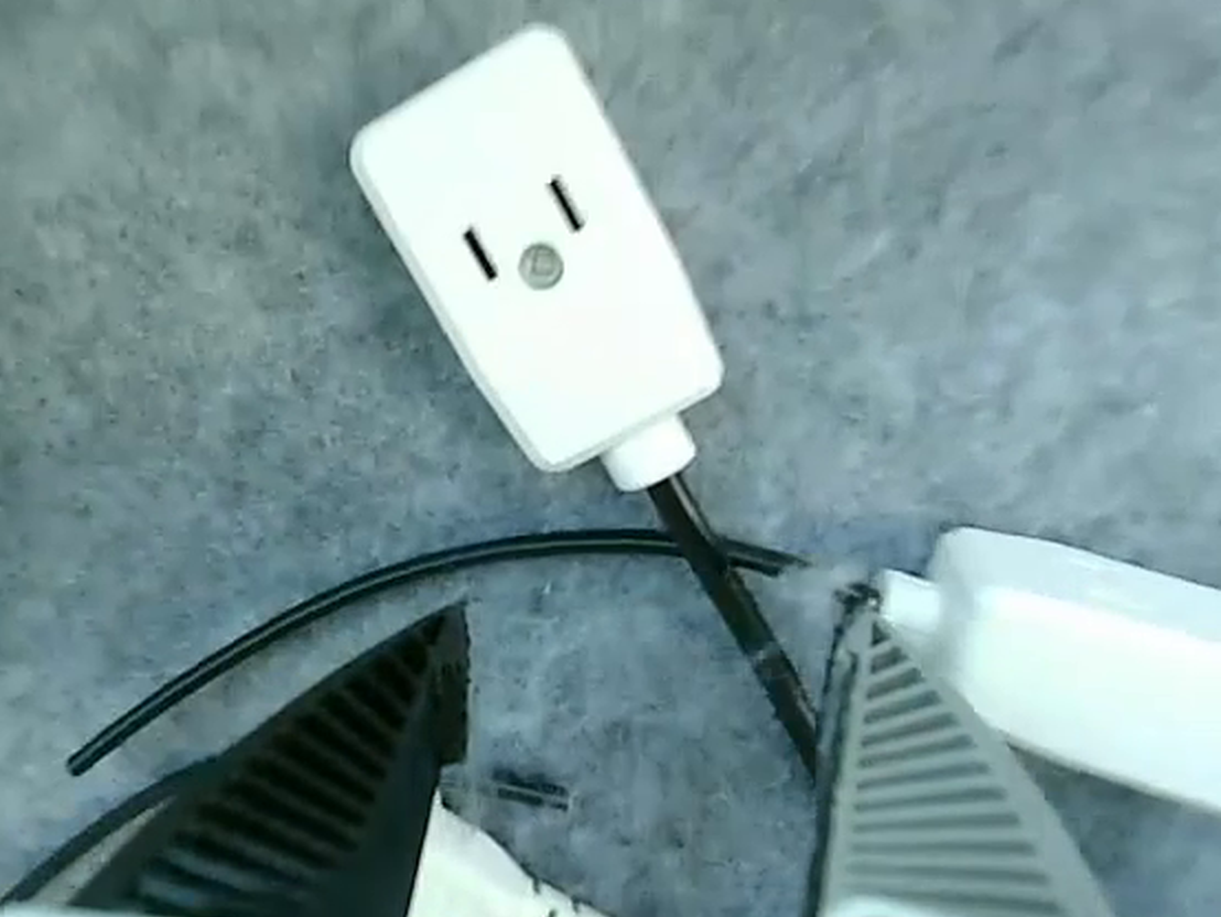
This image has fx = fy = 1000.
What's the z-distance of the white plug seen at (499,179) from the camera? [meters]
The distance from the camera to the white plug seen at (499,179) is 0.117 meters.
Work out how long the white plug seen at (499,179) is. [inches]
Along its longest axis, the white plug seen at (499,179) measures 2.2 inches.
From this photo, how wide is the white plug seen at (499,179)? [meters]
The width of the white plug seen at (499,179) is 0.029 meters.
